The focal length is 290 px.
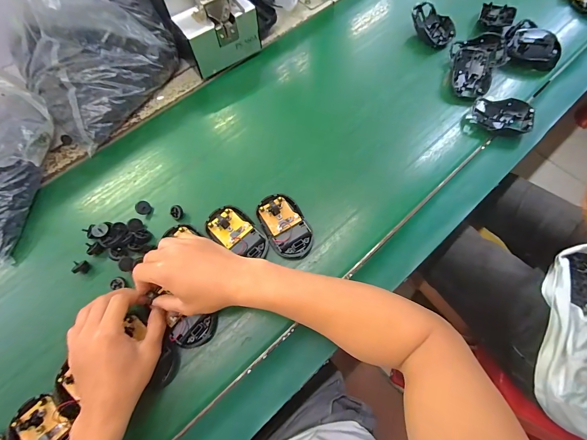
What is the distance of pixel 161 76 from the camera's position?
19.76 inches

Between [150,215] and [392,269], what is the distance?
35.0 centimetres

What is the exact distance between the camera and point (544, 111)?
0.484 meters

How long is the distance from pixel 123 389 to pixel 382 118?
51.9 cm

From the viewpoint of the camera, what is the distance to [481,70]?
494mm

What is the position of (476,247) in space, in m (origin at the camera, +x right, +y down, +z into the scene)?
(0.340, 0.051, 0.541)

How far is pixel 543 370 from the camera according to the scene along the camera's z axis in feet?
1.574

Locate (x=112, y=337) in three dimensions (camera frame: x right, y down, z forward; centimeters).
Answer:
(-17.7, 11.5, 28.6)

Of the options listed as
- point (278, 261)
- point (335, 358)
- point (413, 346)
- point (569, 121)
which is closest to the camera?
point (413, 346)

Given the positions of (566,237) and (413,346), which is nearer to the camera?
(413,346)

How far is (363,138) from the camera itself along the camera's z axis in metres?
0.520

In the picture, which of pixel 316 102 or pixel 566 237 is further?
pixel 566 237

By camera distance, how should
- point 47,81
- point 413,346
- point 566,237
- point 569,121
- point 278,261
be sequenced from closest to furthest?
point 413,346
point 278,261
point 47,81
point 566,237
point 569,121

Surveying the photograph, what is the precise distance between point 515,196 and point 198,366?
0.725 metres

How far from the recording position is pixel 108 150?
1.544 feet

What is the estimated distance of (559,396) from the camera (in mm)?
461

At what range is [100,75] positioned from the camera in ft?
1.469

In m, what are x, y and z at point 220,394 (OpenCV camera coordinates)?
(-0.085, 0.204, 0.341)

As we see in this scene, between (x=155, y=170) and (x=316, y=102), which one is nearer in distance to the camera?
(x=155, y=170)

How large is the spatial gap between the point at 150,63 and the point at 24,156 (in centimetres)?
22.7

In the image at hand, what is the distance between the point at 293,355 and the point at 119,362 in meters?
0.186

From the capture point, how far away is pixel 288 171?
531 mm

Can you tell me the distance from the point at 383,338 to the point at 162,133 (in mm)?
442
